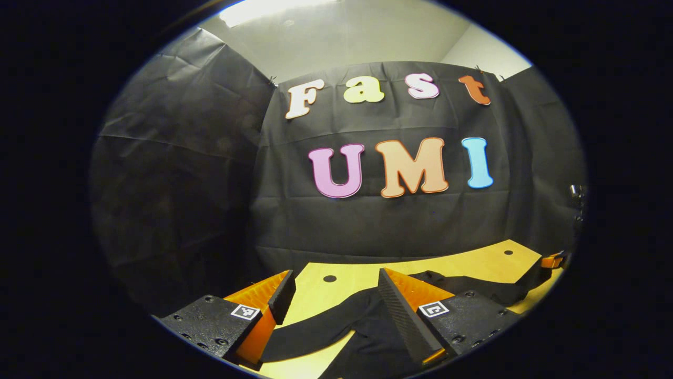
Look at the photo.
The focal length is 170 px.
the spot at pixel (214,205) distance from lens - 582 mm
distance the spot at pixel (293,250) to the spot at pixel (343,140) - 730 mm
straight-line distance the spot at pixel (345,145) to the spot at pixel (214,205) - 699 mm
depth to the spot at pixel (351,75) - 809 mm
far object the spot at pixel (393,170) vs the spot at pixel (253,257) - The spot at pixel (253,257)
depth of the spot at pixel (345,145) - 806 mm
